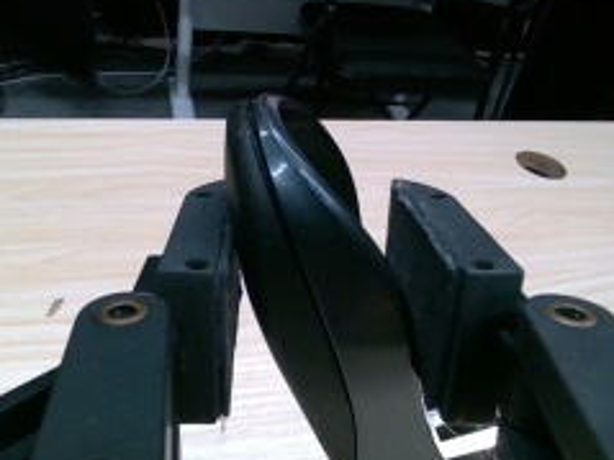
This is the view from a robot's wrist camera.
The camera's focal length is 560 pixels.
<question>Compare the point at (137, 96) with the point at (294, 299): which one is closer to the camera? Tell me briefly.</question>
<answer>The point at (294, 299), by the look of it.</answer>
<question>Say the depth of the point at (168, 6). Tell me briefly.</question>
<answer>Depth: 1.94 m.</answer>
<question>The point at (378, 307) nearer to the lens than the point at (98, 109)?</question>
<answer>Yep</answer>
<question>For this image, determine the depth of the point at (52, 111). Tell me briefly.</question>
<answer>Looks like 1.65 m.</answer>
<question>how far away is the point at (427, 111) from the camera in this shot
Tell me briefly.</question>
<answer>Estimated at 1.93 m.</answer>
